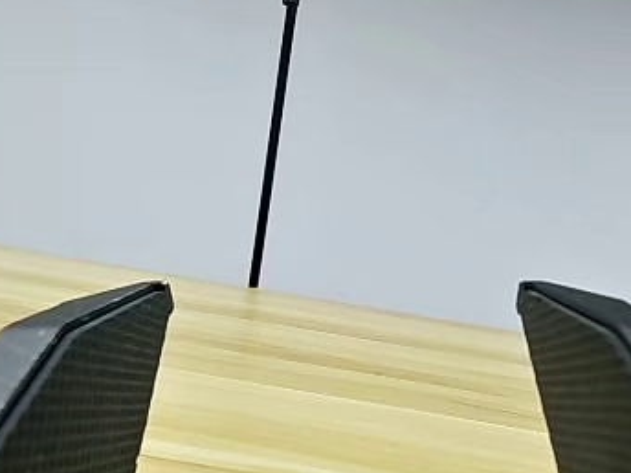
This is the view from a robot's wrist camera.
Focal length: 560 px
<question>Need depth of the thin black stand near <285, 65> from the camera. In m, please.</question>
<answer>0.906 metres.</answer>
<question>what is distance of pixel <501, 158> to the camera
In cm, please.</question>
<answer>Around 150.9 centimetres.</answer>
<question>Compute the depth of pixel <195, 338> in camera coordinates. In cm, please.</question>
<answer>It's 55.3 centimetres away.</answer>
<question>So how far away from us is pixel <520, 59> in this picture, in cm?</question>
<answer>About 148.2 centimetres from the camera.</answer>
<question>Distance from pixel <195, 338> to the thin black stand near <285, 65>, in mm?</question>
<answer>Best guess: 519 millimetres.</answer>
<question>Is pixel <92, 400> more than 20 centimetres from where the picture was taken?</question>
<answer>no</answer>
